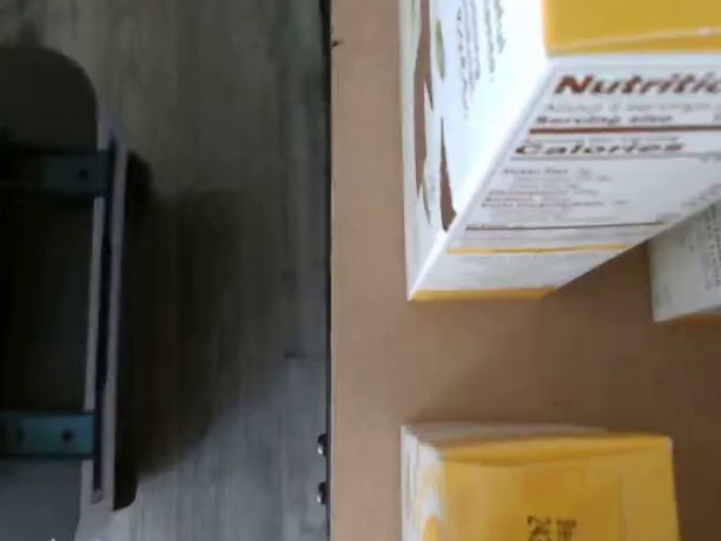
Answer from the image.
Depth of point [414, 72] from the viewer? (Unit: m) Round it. 0.20
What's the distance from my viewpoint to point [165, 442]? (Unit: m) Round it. 0.95
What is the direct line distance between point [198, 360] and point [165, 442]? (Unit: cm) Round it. 12
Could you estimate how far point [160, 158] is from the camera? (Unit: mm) 1024
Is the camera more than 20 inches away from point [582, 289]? No.
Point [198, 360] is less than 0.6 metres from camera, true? No.
